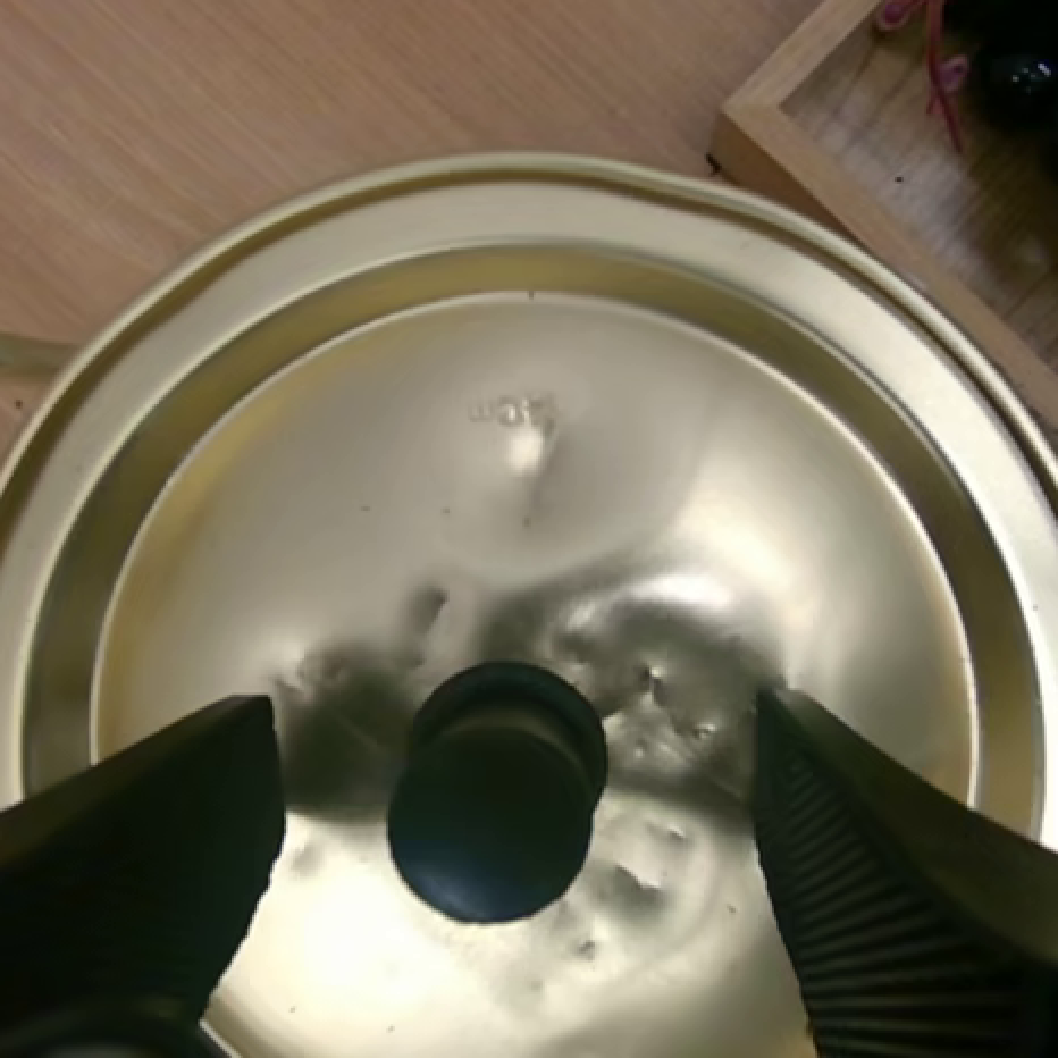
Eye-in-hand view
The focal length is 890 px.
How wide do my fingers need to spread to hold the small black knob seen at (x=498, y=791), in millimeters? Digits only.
24
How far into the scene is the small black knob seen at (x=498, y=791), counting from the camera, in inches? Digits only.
4
